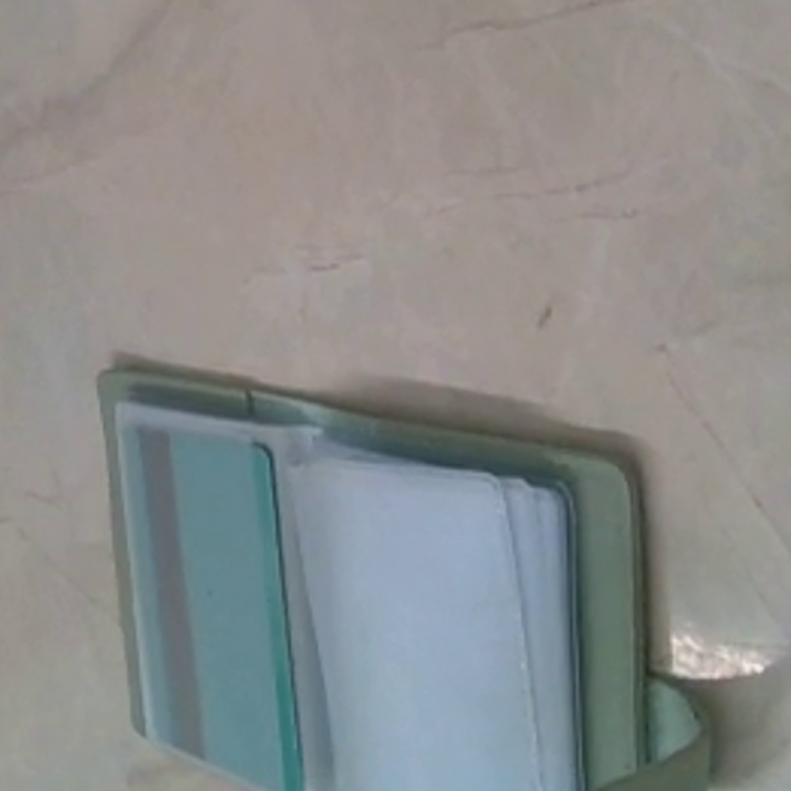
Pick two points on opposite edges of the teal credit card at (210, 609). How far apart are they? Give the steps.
Actual size ≈ 8.7 cm
Edges: (194, 431), (226, 772)
Apparent size = √((226 - 194)² + (772 - 431)²) = 342 px
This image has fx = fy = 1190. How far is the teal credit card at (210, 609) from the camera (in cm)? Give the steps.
Distance from the camera = focal length · actual size / apparent size = 1190 · 8.7 / 342 = 30.3 cm
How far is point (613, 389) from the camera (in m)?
0.213
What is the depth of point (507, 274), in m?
0.226
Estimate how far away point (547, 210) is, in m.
0.217
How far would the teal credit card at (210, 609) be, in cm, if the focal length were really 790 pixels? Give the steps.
Distance from the camera = focal length · actual size / apparent size = 790 · 8.7 / 342 = 20.1 cm
